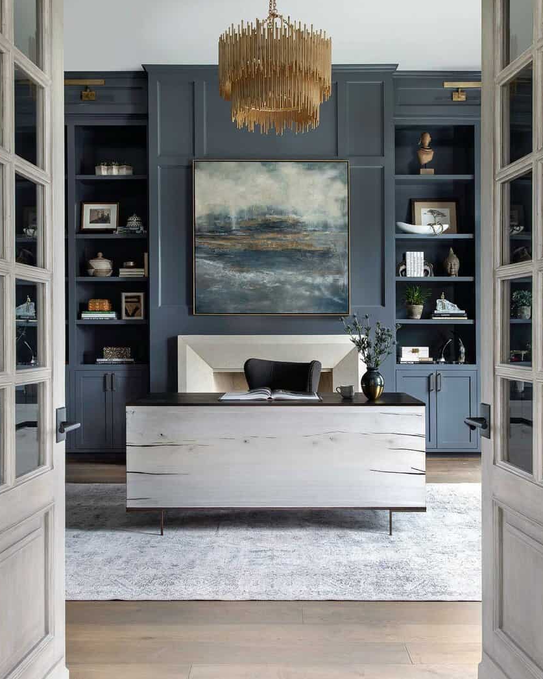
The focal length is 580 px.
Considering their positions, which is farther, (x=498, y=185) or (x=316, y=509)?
(x=316, y=509)

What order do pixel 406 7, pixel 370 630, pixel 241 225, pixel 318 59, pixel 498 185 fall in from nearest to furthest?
1. pixel 498 185
2. pixel 370 630
3. pixel 318 59
4. pixel 406 7
5. pixel 241 225

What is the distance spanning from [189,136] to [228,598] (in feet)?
13.1

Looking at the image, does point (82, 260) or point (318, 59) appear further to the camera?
point (82, 260)

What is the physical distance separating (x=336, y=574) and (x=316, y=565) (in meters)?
0.14

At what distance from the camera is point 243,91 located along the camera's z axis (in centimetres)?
318

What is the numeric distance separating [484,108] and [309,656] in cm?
193

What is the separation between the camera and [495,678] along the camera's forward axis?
5.75ft

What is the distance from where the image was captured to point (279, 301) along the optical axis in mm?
5196

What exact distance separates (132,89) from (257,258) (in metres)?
1.89

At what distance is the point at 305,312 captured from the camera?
17.0 ft

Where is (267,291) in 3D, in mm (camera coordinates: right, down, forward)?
(-35, -424, 5197)

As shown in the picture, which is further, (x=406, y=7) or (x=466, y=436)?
(x=466, y=436)

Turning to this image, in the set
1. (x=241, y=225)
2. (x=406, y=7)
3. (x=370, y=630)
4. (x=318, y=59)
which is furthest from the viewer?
(x=241, y=225)

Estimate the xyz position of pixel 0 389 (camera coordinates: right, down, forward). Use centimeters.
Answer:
(-70, 13, 150)

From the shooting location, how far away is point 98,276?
17.6 ft

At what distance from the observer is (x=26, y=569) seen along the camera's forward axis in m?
1.62

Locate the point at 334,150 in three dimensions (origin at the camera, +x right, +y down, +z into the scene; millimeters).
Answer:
(558, -1671, 5177)

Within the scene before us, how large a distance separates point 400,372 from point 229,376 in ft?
5.11

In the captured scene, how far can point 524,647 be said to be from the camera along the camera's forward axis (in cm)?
161

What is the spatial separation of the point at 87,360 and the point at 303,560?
343cm

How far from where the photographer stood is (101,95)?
5.24m

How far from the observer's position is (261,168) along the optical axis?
5154 mm
